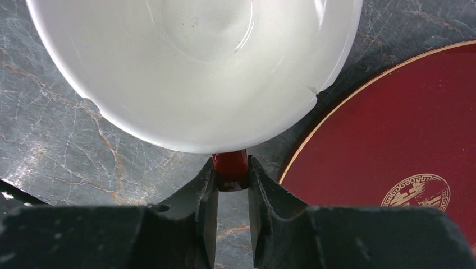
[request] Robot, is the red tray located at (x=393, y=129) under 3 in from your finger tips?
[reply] no
